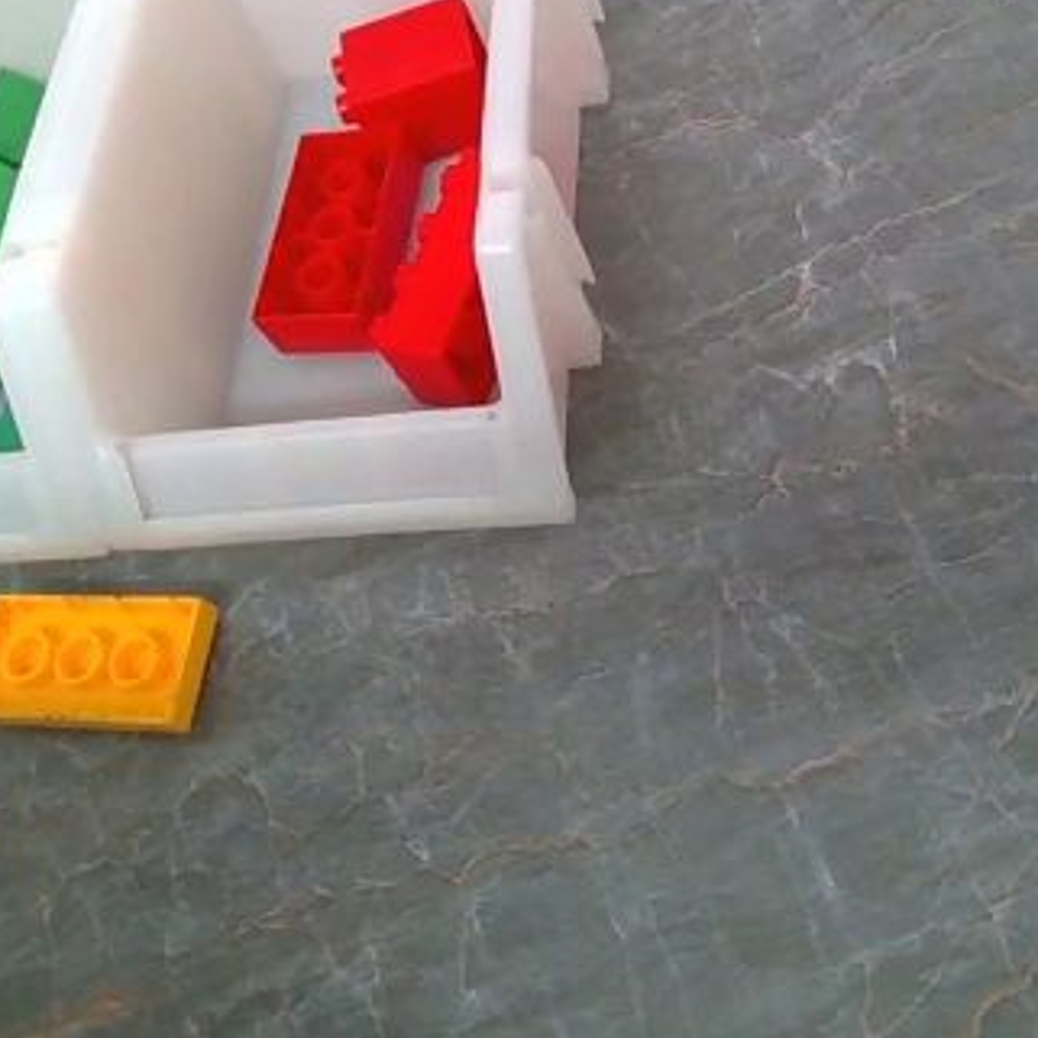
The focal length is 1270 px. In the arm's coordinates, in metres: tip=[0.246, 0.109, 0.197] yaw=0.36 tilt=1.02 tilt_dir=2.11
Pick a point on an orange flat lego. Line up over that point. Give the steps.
Orange flat lego: pixel (82, 664)
Where the gripper would land: (881, 1009)
Error right in the picture ≈ -0.189 m
Error up in the picture ≈ 0.080 m
Picture right, in the arm's axes = (cos(yaw), sin(yaw)) = (cos(0.36), sin(0.36)) = (0.936, 0.352)
Picture up, in the arm's axes = (-sin(yaw), cos(yaw)) = (-0.352, 0.936)
Move = error right × picture right + error up × picture up = -0.189 × (0.936, 0.352) + 0.080 × (-0.352, 0.936) = (-0.205, 0.008) m
Goal = tip + move = (0.246, 0.109) + (-0.205, 0.008) = (0.041, 0.117) m
Distance to move = √((-0.205)² + 0.008²) = 0.205 m
Lined up already (within 0.02 m)? 0.205 ≥ 0.02, so no
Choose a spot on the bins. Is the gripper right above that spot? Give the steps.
Bins: pixel (331, 470)
Where the gripper would land: (881, 1009)
Error right in the picture ≈ -0.108 m
Error up in the picture ≈ 0.109 m
Picture right, in the arm's axes = (cos(yaw), sin(yaw)) = (cos(0.36), sin(0.36)) = (0.936, 0.352)
Picture up, in the arm's axes = (-sin(yaw), cos(yaw)) = (-0.352, 0.936)
Move = error right × picture right + error up × picture up = -0.108 × (0.936, 0.352) + 0.109 × (-0.352, 0.936) = (-0.139, 0.064) m
Goal = tip + move = (0.246, 0.109) + (-0.139, 0.064) = (0.107, 0.173) m
Distance to move = √((-0.139)² + 0.064²) = 0.153 m
Lined up (within 0.02 m)? 0.153 ≥ 0.02, so no
